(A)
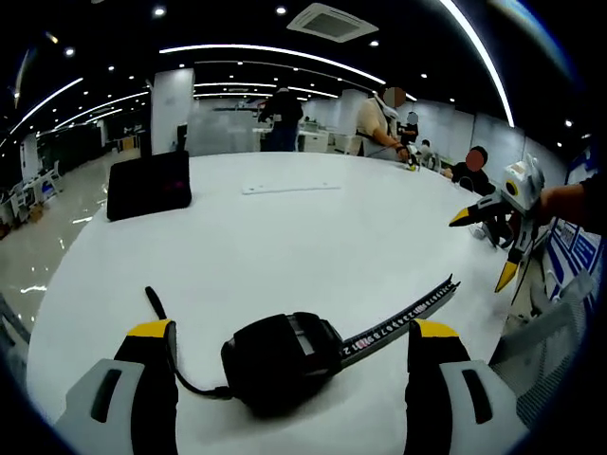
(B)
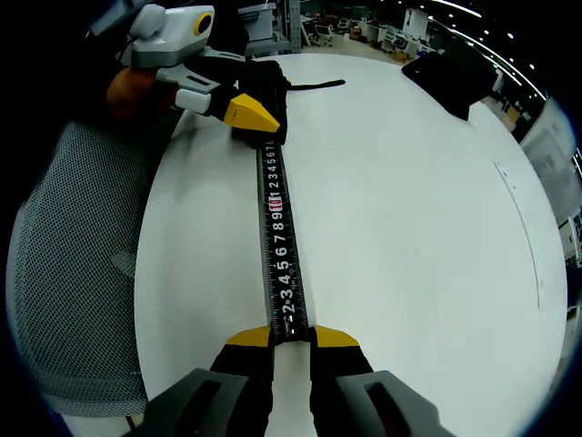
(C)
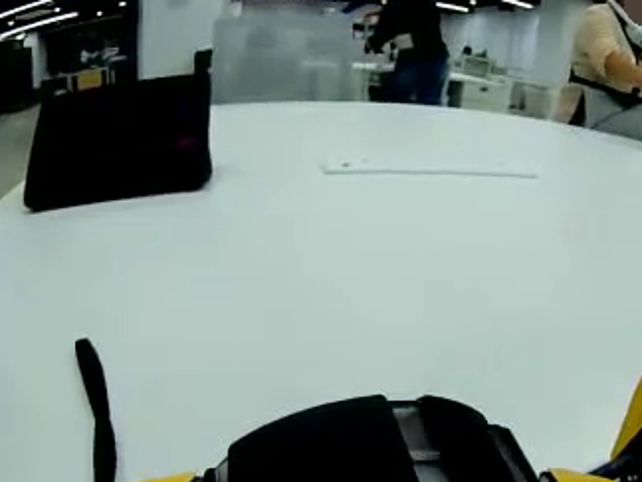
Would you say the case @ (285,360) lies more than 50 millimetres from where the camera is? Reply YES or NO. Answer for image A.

YES.

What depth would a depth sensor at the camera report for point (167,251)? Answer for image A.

282 millimetres.

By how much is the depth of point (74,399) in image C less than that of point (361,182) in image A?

557 millimetres.

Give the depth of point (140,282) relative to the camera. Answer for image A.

214 millimetres.

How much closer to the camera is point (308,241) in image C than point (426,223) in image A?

142 millimetres.

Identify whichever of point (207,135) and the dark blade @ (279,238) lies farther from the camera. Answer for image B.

Point (207,135).

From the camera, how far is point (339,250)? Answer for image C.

335 millimetres.

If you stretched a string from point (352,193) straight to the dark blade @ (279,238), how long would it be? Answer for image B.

81 millimetres.

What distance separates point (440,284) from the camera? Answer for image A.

254 millimetres.

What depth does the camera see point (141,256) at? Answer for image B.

151 millimetres.

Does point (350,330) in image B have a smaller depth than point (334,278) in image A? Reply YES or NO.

YES.

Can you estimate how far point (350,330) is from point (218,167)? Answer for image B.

195 millimetres.

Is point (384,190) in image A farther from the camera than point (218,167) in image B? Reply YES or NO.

YES.

